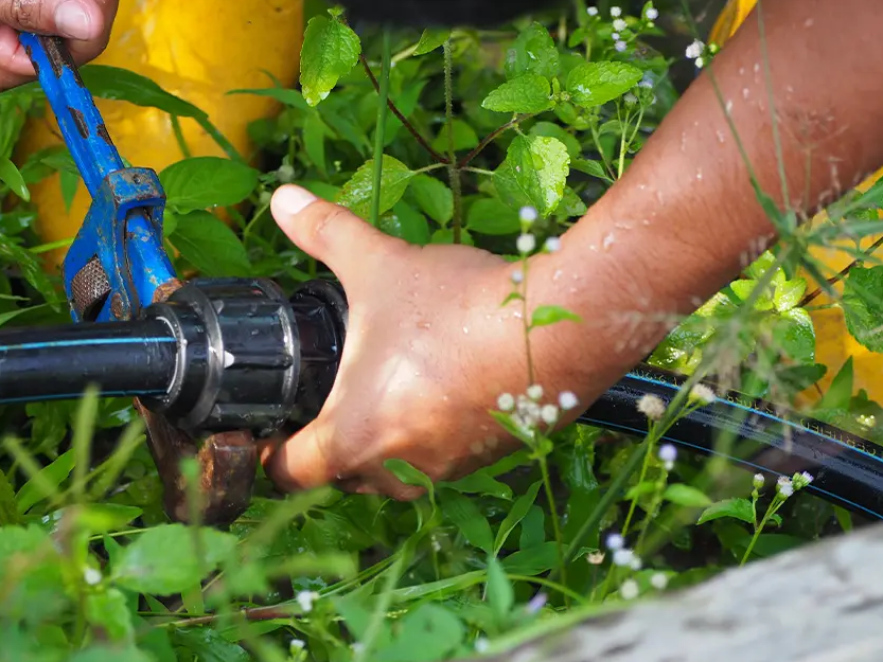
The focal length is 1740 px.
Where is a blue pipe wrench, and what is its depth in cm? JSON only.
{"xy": [135, 279], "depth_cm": 74.9}
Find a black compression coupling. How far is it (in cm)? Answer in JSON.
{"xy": [251, 353], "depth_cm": 68.0}
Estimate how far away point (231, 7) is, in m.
1.014
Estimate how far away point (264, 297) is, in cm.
69.9
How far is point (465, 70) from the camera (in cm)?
107.7
